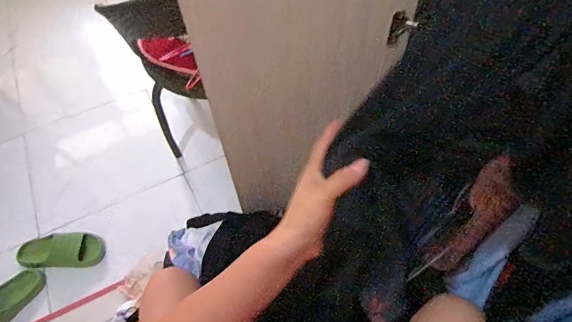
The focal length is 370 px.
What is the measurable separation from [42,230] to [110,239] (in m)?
0.216

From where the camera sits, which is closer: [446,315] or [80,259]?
[446,315]

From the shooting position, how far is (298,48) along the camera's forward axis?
2.085 ft

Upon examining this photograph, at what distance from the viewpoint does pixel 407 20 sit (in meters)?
0.591

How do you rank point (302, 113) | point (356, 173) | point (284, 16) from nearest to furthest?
point (356, 173), point (284, 16), point (302, 113)

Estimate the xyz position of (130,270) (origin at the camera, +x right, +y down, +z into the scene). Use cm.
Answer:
(-47.0, 33.0, 110.7)

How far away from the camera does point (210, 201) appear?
1.221 meters

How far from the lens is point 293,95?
687mm

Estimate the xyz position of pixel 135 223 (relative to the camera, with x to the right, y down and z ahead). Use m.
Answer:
(-0.491, 0.206, 1.203)

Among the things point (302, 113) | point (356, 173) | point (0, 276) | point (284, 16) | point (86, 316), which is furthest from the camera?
point (0, 276)

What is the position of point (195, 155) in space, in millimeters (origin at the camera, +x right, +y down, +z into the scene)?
(-320, -18, 1293)

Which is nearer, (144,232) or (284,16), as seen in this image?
(284,16)

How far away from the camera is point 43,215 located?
3.908 ft

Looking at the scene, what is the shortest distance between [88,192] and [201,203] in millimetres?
395

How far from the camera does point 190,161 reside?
4.238 ft

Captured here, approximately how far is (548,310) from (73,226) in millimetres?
1254

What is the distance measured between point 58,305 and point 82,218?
0.903 feet

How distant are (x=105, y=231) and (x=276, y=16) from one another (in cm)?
93.9

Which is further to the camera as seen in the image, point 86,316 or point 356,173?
point 86,316

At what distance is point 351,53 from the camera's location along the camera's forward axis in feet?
2.086

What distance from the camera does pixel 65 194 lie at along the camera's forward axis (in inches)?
48.82

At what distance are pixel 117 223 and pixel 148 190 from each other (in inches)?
5.53

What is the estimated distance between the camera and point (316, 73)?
66.4 cm
